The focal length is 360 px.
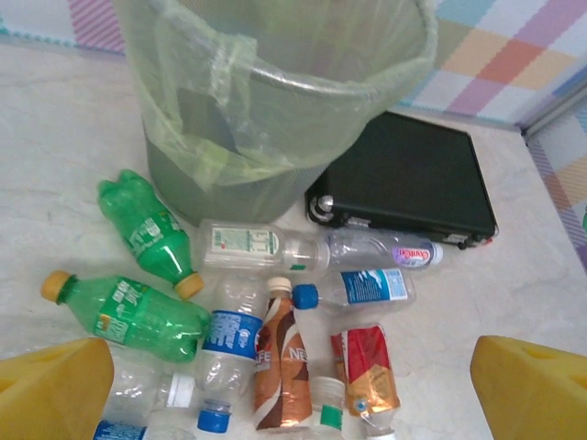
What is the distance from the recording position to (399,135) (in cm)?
57.1

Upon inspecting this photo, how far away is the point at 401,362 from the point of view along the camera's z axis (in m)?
0.47

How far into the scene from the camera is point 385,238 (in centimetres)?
48.9

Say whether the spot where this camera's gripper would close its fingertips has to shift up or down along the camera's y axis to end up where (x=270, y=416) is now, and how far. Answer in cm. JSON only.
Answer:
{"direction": "down", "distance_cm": 15.2}

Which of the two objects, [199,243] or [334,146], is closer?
[334,146]

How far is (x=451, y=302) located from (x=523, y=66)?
1.630 feet

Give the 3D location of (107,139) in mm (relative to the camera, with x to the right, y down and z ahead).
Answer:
(-241, -109, 477)

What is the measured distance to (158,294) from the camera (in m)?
0.36

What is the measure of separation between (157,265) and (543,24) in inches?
28.75

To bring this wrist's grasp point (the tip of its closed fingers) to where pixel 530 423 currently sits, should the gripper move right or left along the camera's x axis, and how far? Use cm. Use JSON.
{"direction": "right", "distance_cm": 4.9}

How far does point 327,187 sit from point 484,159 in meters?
0.43

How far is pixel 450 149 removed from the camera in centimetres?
59.7

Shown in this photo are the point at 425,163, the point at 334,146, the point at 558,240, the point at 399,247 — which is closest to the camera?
the point at 334,146

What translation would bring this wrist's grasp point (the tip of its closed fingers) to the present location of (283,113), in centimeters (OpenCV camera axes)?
(-0.4, -10.7, 14.6)

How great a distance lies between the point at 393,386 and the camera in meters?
0.40

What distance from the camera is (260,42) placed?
1.523ft

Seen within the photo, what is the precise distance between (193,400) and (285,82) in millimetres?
329

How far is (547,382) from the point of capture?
0.07 m

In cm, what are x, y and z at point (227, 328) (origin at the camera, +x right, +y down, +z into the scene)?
(-6.2, 11.0, 36.7)

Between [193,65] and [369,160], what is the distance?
35.3 cm

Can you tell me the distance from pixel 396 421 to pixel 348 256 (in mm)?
209

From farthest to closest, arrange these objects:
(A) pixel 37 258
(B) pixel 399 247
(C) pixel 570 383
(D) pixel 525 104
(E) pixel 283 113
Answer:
(D) pixel 525 104 → (B) pixel 399 247 → (A) pixel 37 258 → (E) pixel 283 113 → (C) pixel 570 383

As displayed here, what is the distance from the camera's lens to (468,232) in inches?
21.15

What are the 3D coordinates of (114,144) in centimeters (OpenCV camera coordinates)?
(-23.2, -10.2, 47.7)

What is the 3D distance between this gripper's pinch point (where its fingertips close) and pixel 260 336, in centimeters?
32.0

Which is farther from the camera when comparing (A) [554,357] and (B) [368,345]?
(B) [368,345]

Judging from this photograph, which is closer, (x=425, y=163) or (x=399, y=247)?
(x=399, y=247)
